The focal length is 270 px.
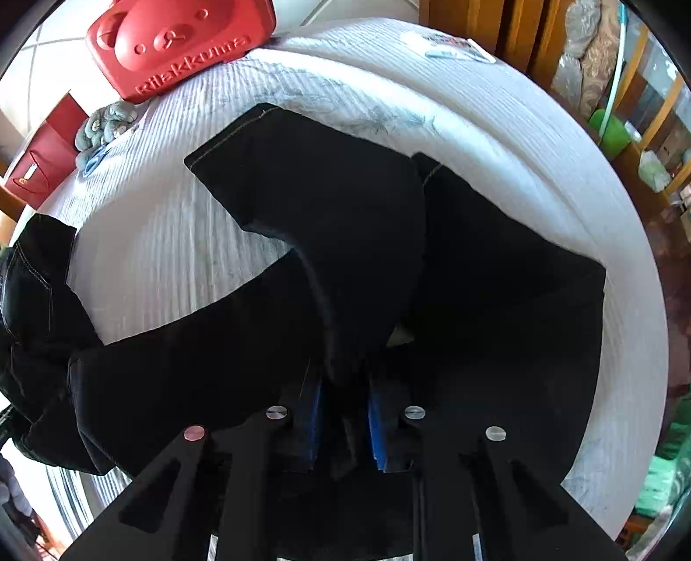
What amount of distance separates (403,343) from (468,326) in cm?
3.7

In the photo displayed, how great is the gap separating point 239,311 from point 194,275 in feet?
0.17

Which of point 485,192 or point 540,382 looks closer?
point 540,382

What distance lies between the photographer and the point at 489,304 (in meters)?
0.13

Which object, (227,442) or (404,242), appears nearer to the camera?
(227,442)

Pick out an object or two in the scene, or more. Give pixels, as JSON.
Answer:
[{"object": "legs", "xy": [335, 204]}]

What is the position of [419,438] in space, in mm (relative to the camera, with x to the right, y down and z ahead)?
(21, 45, 65)

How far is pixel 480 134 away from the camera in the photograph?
18.7cm

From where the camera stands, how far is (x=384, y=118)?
0.658ft

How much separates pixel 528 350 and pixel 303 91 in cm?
30.1

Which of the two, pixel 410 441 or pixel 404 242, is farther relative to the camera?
pixel 404 242

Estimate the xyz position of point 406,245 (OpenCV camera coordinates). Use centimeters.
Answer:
(3.2, -1.8, 13.9)

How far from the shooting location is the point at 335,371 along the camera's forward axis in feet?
0.36

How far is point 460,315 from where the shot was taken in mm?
134

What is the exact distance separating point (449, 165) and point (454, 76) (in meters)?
0.17

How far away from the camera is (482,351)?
0.413 feet

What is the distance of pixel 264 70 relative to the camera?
270 mm

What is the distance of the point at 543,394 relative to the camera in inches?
4.34
